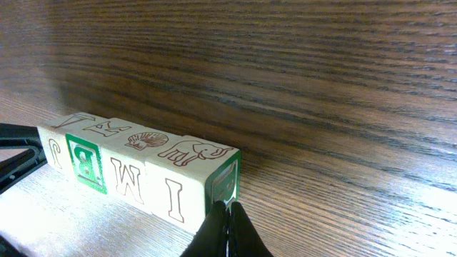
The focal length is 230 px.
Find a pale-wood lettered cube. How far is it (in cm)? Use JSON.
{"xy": [194, 168], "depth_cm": 9.1}
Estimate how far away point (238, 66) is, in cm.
9.6
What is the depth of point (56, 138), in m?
0.132
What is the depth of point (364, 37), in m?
0.072
